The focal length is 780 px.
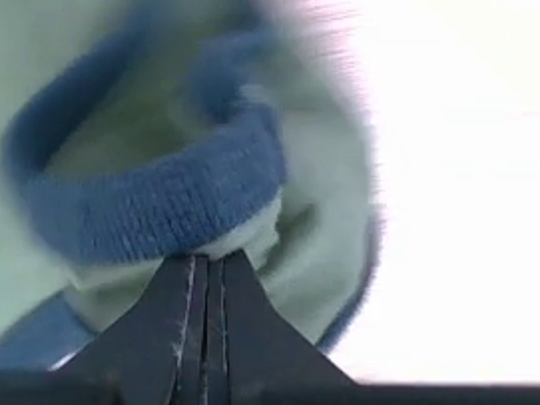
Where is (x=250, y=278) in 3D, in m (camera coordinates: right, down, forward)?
(-0.003, 0.012, 0.121)

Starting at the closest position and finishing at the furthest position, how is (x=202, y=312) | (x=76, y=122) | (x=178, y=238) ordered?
1. (x=202, y=312)
2. (x=178, y=238)
3. (x=76, y=122)

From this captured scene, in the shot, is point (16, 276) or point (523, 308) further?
point (523, 308)

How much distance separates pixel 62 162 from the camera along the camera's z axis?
0.657ft

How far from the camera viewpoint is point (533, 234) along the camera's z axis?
0.748ft

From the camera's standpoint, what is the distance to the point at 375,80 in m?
0.211

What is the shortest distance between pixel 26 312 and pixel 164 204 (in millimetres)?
87

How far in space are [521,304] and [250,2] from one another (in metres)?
0.117

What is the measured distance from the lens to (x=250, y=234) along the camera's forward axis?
150mm

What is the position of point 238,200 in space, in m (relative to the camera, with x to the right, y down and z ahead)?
(-0.006, 0.000, 0.146)

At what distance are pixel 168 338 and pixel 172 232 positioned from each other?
4.8 cm

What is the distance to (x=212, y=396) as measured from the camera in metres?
0.079

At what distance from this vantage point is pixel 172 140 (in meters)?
0.201

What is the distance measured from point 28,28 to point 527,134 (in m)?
0.138

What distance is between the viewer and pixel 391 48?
0.687ft

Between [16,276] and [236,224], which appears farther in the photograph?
[16,276]

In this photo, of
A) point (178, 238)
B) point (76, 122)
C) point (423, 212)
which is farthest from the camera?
point (423, 212)

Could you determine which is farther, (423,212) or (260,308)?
(423,212)

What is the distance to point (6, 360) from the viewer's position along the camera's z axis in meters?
0.209

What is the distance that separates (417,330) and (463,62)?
0.254 feet

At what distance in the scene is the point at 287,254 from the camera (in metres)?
0.205

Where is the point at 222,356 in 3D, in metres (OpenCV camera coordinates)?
(-0.006, 0.018, 0.090)

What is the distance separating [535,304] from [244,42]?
0.114 metres
